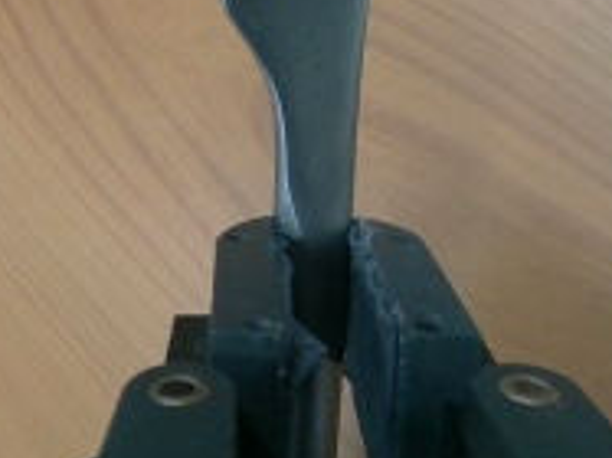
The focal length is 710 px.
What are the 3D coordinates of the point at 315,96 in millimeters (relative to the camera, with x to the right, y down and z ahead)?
(1, -16, 86)

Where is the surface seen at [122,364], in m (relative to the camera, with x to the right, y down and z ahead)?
(-0.045, 0.033, 0.172)

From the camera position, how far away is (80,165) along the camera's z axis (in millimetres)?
190

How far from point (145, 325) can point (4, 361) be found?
1.93 inches

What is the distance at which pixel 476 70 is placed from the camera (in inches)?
5.82

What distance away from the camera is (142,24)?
19.0 cm

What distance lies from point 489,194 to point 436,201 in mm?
10

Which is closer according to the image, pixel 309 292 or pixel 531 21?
pixel 309 292

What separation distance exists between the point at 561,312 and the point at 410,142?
0.045 meters

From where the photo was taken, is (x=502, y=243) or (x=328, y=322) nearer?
(x=328, y=322)

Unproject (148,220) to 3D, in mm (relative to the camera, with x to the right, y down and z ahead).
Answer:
(-40, -2, 177)

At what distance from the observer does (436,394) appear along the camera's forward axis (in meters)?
0.072

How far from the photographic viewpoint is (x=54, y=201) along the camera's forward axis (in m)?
0.193

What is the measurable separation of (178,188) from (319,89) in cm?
9.5

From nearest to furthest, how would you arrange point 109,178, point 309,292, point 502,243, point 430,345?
point 430,345
point 309,292
point 502,243
point 109,178

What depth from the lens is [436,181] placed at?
0.479 ft

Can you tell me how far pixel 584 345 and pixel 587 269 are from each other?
0.044 ft

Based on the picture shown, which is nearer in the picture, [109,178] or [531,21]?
[531,21]

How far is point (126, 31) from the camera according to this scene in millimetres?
192

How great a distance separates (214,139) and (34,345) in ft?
0.245

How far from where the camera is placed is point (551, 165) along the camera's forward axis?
0.137 m

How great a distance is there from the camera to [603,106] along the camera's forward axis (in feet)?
0.445

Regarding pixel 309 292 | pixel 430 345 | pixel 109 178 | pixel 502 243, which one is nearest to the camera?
pixel 430 345
